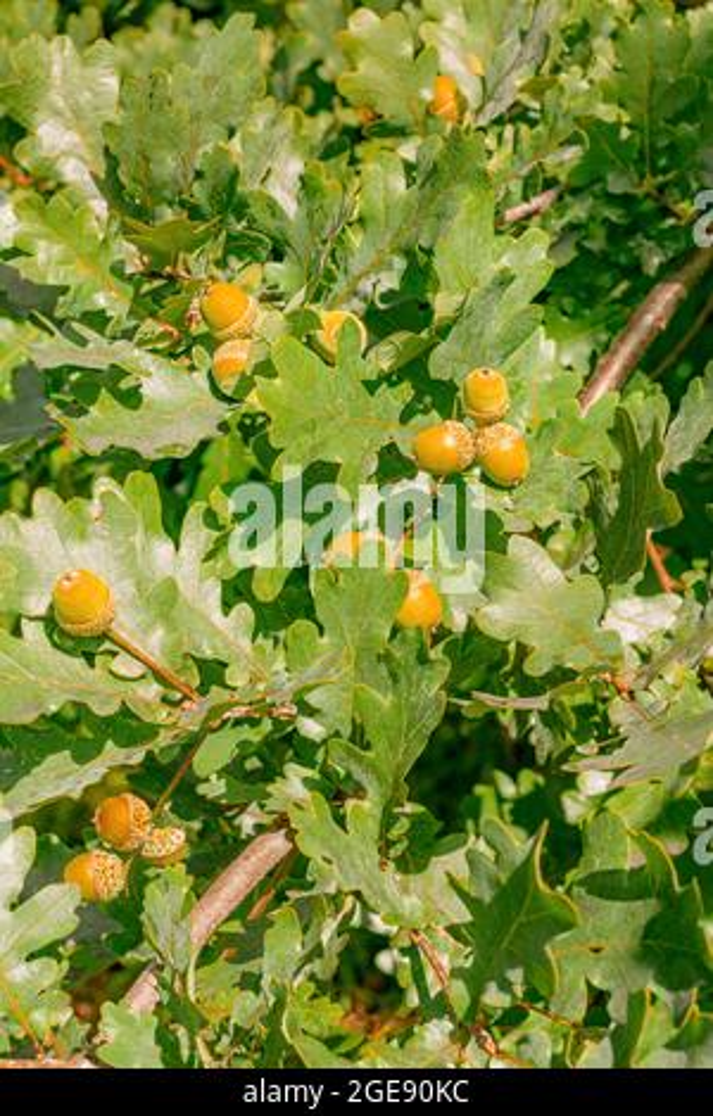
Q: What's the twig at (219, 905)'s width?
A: ~9 millimetres
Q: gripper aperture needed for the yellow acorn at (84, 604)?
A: ~17 millimetres
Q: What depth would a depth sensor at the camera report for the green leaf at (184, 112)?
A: ~748 millimetres
